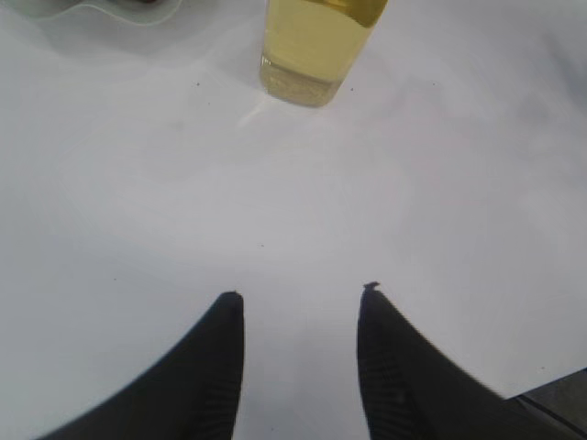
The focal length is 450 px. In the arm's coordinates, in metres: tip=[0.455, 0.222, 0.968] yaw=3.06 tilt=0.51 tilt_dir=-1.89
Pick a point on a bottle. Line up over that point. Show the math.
Bottle: pixel (315, 37)
Where the gripper would land: (260, 284)
Error right in the image ≈ 0.023 m
Error up in the image ≈ 0.139 m
Image right, in the arm's axes = (cos(yaw), sin(yaw)) = (cos(3.06), sin(3.06)) = (-0.997, 0.082)
Image up, in the arm's axes = (-sin(yaw), cos(yaw)) = (-0.082, -0.997)
Move = error right × image right + error up × image up = 0.023 × (-0.997, 0.082) + 0.139 × (-0.082, -0.997) = (-0.034, -0.137) m
Target = tip + move = (0.455, 0.222) + (-0.034, -0.137) = (0.421, 0.085) m
Distance to move = √((-0.034)² + (-0.137)²) = 0.141 m
Already lined up (within 0.02 m)? 0.141 ≥ 0.02, so no
